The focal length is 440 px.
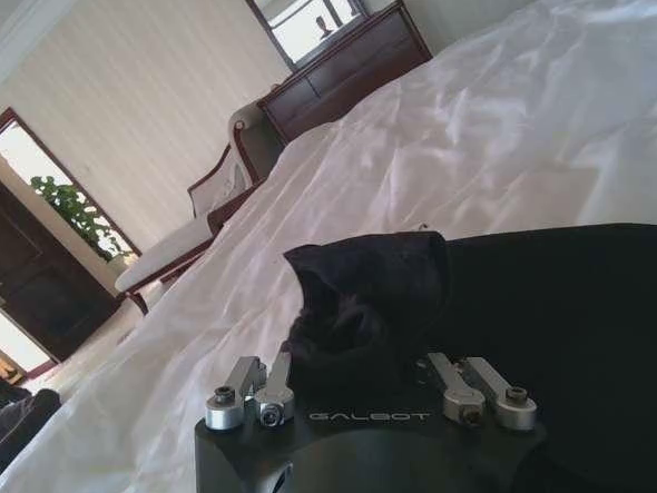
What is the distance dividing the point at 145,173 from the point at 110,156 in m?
0.338

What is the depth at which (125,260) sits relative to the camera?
5.081 m

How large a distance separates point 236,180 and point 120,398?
9.122ft

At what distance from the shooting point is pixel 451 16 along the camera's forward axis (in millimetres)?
3053

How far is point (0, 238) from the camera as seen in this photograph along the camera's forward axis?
4.077m

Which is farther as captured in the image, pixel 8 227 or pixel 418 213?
pixel 8 227

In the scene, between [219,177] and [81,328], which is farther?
[81,328]

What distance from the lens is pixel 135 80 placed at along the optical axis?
3.607m

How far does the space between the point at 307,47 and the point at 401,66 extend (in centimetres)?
84.0

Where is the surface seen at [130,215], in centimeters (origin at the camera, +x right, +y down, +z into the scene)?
(-190.4, -29.9, 421.4)

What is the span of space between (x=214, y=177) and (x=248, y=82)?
0.830 m

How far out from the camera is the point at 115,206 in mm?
4194

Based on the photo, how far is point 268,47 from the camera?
334.0cm

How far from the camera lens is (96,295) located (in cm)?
465.9

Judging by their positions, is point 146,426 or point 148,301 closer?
point 146,426

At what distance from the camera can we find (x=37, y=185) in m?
4.510

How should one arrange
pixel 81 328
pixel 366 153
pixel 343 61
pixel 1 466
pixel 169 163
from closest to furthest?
pixel 1 466
pixel 366 153
pixel 343 61
pixel 169 163
pixel 81 328

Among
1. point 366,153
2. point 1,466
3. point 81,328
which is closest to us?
point 1,466

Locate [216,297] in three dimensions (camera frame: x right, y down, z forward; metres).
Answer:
(-0.161, 0.074, 0.632)

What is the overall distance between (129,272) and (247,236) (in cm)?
322.2

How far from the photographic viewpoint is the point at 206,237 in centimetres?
323.5

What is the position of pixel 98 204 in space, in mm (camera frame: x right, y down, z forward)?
(-2220, -408, 4221)

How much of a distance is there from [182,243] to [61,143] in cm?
167.2
